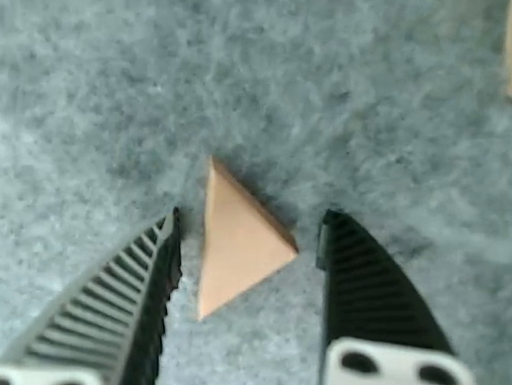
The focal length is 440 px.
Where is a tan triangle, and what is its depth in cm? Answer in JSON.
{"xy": [249, 245], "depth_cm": 11.8}
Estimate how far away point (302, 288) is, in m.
0.131
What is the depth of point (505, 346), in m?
0.140
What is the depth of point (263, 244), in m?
0.118
